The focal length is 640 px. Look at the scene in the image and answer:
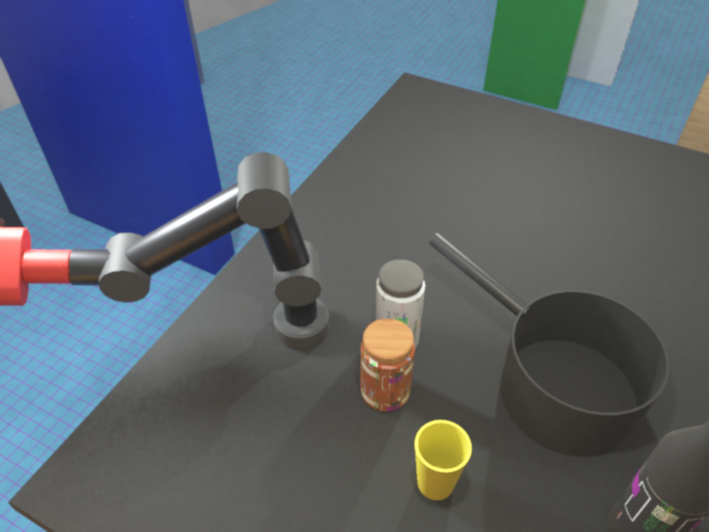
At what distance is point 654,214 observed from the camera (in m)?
1.19

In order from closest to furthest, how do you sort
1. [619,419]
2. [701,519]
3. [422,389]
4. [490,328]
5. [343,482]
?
[701,519] < [619,419] < [343,482] < [422,389] < [490,328]

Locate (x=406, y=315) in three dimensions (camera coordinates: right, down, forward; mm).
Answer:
(72, 69, 892)

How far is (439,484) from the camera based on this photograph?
773 mm

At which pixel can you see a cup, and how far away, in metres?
[440, 453], 0.824 metres

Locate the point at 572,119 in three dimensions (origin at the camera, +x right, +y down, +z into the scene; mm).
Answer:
(476, -321, 1397)

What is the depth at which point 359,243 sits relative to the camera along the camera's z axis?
44.82 inches

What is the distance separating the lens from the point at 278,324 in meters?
0.97

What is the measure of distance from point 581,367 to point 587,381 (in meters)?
0.03

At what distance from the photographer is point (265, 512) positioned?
0.81 meters

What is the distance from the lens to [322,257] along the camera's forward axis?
3.658 feet

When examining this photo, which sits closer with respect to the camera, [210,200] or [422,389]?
[210,200]

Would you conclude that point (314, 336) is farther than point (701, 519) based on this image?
Yes

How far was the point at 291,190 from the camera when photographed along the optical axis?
269.0 centimetres

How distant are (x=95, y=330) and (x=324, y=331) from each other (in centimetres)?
148.0

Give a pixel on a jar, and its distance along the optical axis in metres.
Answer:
(386, 364), 0.824 metres

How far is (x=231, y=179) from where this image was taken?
2.74 metres

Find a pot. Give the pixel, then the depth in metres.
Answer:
(573, 364), 0.954 metres

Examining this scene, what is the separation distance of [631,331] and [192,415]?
630mm

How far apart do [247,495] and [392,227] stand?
541 millimetres
